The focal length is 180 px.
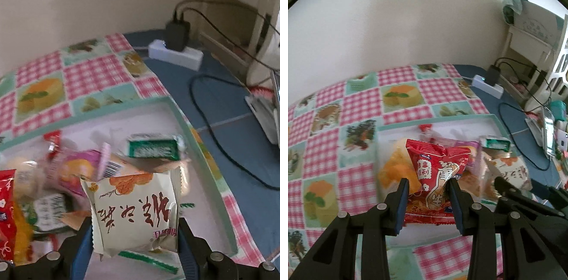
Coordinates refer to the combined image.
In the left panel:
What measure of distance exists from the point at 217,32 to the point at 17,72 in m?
0.61

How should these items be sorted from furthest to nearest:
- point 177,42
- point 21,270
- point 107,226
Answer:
1. point 177,42
2. point 107,226
3. point 21,270

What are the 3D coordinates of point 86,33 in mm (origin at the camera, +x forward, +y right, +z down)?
(439, -142, -308)

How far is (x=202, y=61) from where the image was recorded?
39.1 centimetres

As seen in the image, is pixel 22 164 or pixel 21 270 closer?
pixel 21 270

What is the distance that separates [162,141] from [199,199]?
0.09 metres

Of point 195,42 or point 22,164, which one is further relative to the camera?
point 195,42

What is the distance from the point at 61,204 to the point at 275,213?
28.6 cm

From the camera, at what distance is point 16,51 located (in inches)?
14.99

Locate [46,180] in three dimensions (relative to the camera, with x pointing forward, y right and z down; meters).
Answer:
(0.194, -0.111, 0.045)

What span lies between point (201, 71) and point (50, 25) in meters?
0.40

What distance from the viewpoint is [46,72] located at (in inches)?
14.72

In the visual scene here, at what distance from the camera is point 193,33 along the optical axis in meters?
0.53

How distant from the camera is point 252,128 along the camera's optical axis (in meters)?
0.28

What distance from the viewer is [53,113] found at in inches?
11.94

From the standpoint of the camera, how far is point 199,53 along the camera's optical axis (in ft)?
1.19

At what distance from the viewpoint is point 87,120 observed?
26.4 centimetres
